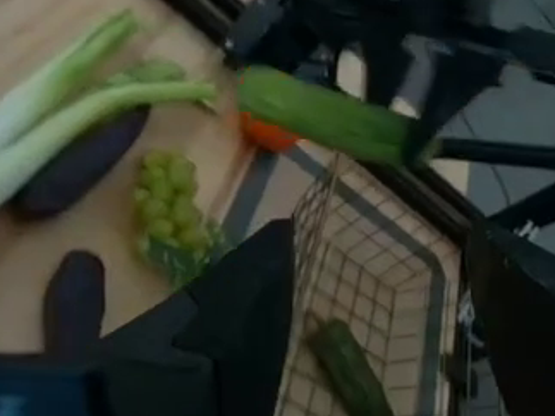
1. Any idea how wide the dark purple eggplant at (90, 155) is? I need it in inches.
~1.4 inches
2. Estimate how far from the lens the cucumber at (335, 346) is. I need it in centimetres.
~51.3 centimetres
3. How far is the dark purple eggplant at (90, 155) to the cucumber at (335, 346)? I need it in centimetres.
~27.3 centimetres
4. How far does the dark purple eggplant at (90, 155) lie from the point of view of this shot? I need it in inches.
~17.3 inches
